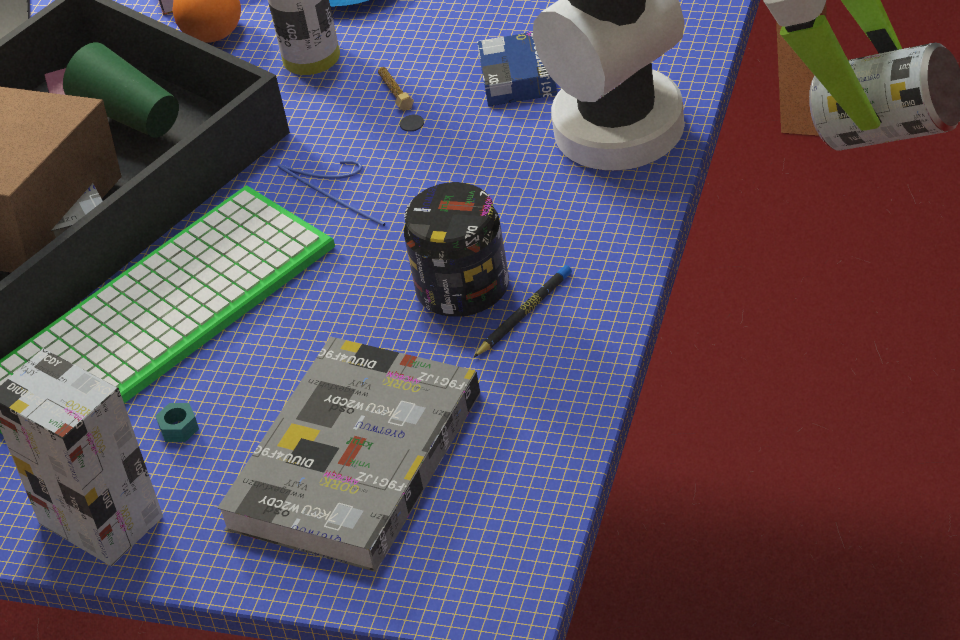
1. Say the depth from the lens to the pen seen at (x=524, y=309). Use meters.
2.03
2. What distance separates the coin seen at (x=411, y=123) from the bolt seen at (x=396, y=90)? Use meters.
0.05
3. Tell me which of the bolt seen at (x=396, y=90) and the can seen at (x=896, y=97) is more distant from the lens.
bolt
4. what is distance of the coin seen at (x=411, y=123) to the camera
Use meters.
2.26
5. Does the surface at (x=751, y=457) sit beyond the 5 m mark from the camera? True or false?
False
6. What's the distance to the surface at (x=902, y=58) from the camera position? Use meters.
1.82
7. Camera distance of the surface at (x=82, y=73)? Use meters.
2.26
